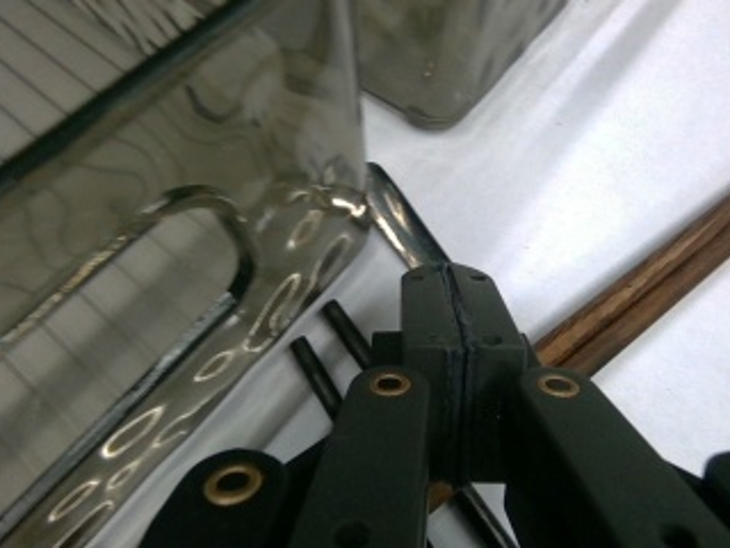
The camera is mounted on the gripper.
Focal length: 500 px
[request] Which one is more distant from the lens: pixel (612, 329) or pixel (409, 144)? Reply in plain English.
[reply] The farther one is pixel (409, 144).
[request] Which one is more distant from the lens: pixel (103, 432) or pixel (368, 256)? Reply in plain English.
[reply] The farther one is pixel (368, 256).
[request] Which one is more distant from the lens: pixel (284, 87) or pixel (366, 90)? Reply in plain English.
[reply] The farther one is pixel (366, 90).
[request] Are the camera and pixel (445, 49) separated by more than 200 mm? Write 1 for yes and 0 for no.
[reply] 0
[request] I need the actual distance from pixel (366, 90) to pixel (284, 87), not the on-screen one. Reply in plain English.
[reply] I get 86 mm.
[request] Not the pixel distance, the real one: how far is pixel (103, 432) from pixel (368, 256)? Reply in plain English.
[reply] Just about 69 mm.
